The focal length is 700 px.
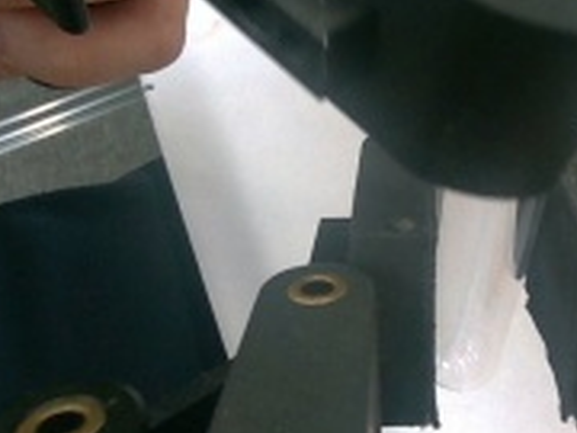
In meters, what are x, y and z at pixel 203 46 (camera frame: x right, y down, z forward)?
(-0.035, -0.074, 0.313)

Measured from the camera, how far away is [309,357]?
0.206 feet

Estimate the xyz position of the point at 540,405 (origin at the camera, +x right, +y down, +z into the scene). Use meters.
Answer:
(0.069, 0.053, 0.185)

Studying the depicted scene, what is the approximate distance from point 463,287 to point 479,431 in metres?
0.108

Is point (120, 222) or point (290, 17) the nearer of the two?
point (290, 17)

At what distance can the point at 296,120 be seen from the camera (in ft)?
0.894

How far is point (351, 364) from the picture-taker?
0.202 ft

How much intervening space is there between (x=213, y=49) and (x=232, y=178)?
0.245 feet

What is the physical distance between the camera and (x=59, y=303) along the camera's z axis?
1.028ft

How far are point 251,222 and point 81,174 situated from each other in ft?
3.459

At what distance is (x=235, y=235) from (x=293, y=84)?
72mm

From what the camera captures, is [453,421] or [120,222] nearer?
[453,421]

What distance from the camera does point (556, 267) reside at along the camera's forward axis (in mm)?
81

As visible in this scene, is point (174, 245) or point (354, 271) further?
point (174, 245)

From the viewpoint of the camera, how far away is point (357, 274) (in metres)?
0.074

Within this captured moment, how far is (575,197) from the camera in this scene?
7.6 centimetres

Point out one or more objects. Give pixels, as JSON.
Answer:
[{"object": "glass tube", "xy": [479, 287]}]

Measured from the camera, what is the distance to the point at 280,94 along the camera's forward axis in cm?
28.3
